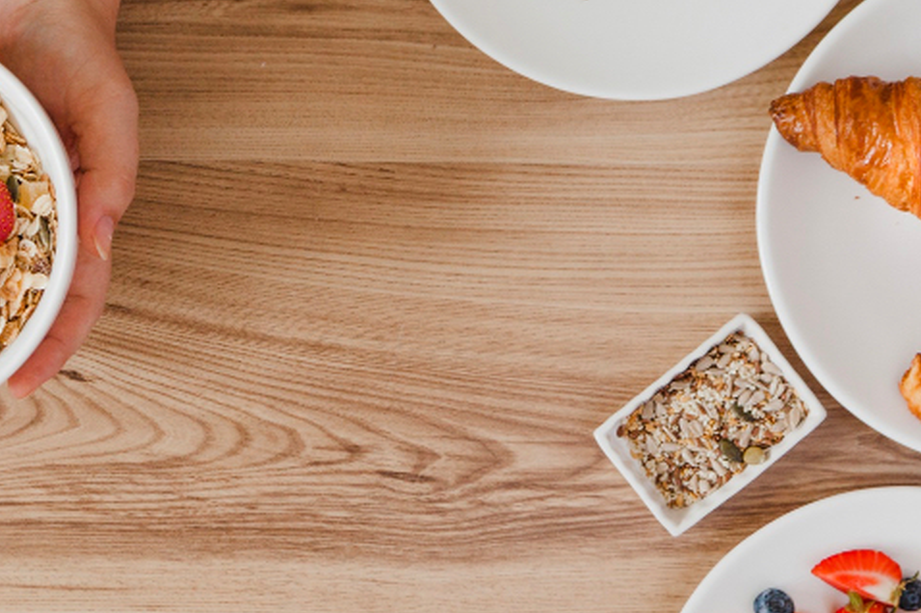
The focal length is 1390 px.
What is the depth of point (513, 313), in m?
0.610
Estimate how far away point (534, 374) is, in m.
0.611
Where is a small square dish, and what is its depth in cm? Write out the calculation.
Pixel: (710, 425)
Edges: (629, 486), (789, 363)
Size in the image = √((789 − 629)² + (486 − 363)²) = 202 px
Physical size ≈ 8.6 cm
Distance from the camera = focal length × physical size / size in the image = 1390 × 8.6 / 202 = 59.2 cm
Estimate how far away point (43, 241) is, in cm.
47.7
